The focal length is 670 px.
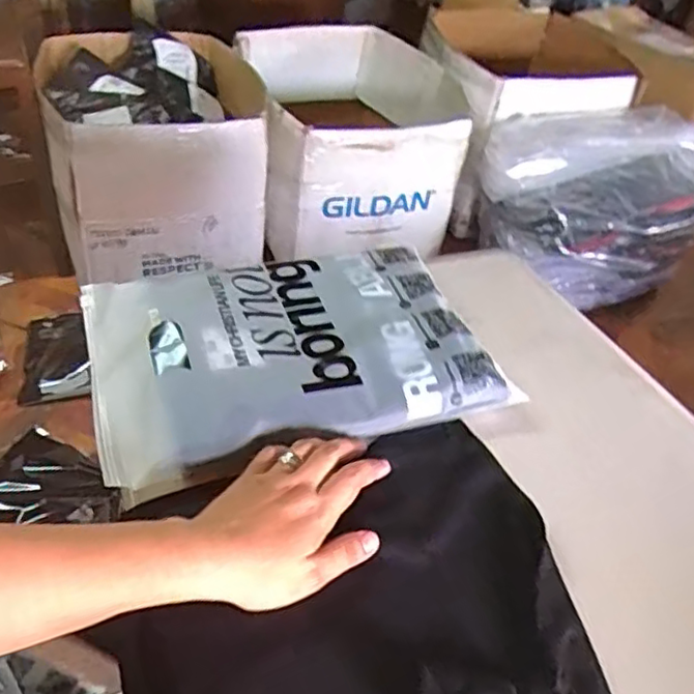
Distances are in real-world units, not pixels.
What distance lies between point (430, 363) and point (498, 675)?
0.803ft

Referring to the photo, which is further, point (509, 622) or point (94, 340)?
point (94, 340)

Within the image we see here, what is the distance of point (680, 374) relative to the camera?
174.7cm

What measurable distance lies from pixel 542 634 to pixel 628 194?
1554 millimetres

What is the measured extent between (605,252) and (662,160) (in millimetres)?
261

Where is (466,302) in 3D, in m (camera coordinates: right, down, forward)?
(0.122, -0.045, 0.708)

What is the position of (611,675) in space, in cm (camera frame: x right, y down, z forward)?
(16.1, 20.2, 42.5)

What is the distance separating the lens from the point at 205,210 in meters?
1.475

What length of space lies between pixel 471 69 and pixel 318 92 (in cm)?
52.6

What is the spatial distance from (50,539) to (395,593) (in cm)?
22.1

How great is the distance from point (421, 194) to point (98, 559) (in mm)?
1398

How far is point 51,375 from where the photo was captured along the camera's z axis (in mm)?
1383

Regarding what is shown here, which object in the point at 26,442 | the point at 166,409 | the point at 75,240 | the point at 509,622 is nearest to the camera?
the point at 509,622

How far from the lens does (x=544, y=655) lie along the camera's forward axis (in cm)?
42.1

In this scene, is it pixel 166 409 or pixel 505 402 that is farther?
pixel 505 402

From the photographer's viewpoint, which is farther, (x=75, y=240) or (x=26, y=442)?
(x=75, y=240)

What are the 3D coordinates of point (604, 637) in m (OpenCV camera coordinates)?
(0.166, 0.189, 0.450)

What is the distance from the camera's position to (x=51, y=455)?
1223 mm

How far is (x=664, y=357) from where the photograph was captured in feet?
5.803

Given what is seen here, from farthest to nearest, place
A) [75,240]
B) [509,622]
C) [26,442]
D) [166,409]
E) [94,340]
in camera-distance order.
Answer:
[75,240] > [26,442] > [94,340] > [166,409] > [509,622]

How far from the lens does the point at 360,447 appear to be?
0.517m

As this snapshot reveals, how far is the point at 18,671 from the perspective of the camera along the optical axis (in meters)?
0.925

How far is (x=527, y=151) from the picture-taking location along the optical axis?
1.555 m
